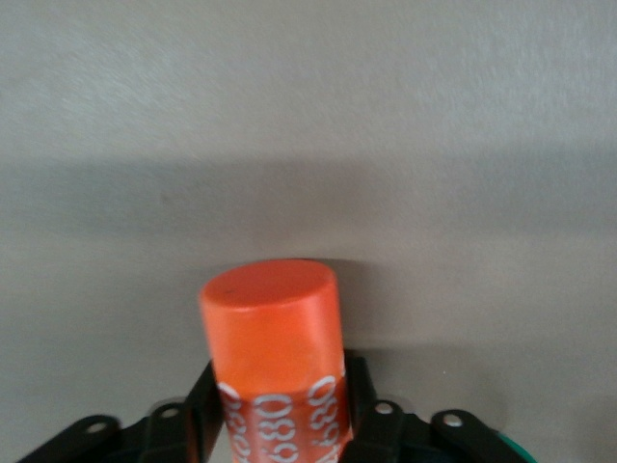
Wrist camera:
The round yellow-orange cap sits 11.3 centimetres from the camera.
The real-world width of the round yellow-orange cap is close to 4.5 centimetres.
